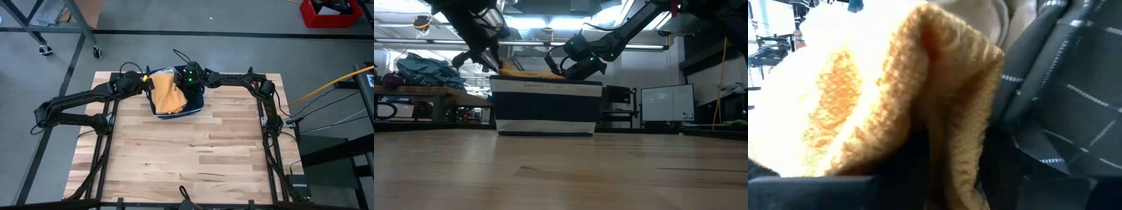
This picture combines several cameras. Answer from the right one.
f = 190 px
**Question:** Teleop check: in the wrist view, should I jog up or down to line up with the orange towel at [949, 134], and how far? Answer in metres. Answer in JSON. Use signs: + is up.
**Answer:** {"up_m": 0.014}

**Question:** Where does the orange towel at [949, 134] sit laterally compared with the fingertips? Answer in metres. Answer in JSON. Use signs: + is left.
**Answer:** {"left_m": 0.003}

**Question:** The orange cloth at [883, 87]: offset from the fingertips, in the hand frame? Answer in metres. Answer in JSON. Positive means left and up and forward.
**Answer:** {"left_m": 0.027, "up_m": 0.039, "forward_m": -0.035}

